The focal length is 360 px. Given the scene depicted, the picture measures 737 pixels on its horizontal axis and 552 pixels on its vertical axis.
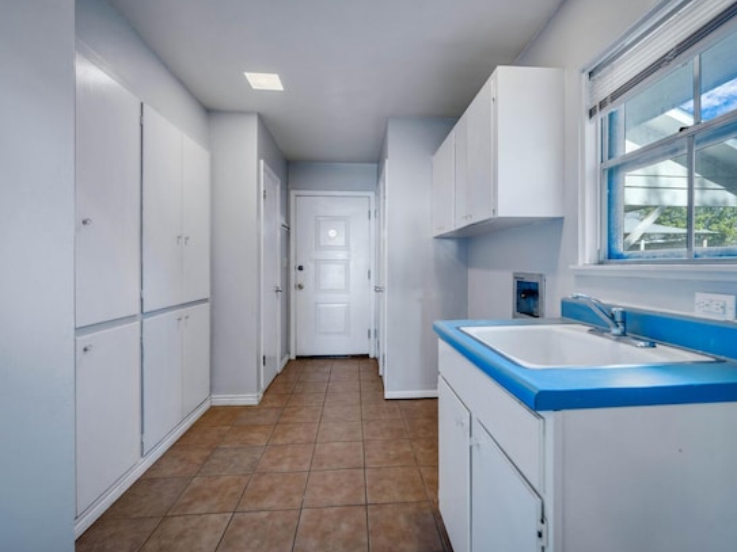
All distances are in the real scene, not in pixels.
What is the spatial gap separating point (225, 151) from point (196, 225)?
738mm

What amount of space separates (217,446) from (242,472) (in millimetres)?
391

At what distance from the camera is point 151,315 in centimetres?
210

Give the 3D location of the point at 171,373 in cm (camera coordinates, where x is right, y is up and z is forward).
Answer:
(-123, -61, 232)

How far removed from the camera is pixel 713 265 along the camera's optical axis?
2.98 feet

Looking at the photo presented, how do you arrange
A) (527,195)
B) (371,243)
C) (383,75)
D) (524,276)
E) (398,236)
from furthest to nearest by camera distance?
(371,243) > (398,236) > (383,75) > (524,276) > (527,195)

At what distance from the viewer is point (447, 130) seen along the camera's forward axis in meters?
3.06

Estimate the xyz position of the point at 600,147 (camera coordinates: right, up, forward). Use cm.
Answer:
(99, 55, 146)

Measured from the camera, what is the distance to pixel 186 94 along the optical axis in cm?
265

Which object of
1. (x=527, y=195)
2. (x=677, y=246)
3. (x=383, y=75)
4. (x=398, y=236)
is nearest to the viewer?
(x=677, y=246)

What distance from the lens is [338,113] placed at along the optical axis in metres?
3.00

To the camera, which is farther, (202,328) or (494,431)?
(202,328)

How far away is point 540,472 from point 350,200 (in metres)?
4.01

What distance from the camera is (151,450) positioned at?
2117mm

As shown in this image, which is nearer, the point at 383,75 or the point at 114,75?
the point at 114,75

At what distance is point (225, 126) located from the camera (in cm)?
300

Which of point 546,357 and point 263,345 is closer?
point 546,357

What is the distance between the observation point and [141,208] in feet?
6.61

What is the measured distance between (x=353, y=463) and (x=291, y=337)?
2514 millimetres

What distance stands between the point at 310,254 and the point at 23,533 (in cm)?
373

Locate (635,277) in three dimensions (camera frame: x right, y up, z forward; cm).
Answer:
(95, 0, 120)

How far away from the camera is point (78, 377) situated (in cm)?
154

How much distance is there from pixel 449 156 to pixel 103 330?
85.8 inches
